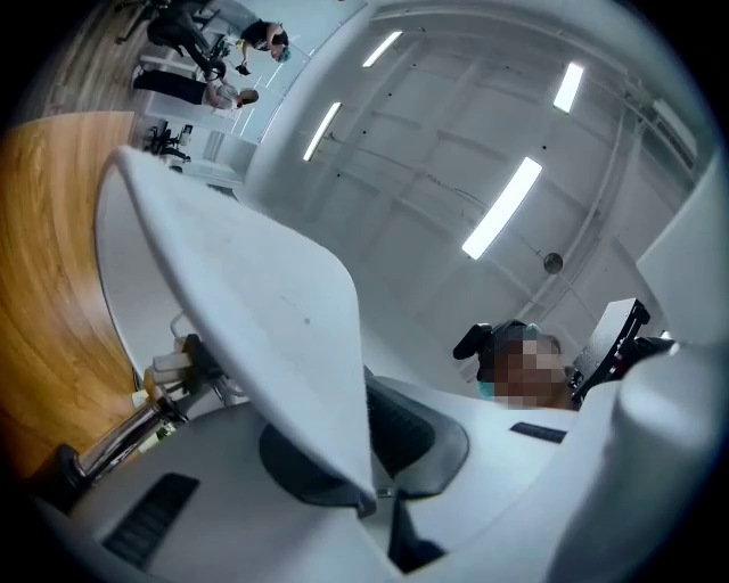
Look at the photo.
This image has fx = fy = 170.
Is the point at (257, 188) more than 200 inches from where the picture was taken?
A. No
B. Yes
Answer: A
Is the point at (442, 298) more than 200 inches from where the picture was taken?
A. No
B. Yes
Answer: A
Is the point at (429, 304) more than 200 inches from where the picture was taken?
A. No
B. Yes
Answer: A
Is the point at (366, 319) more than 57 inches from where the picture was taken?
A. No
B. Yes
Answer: B
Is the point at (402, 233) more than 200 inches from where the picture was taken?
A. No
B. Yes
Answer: A
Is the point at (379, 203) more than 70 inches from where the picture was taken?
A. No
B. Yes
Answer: B
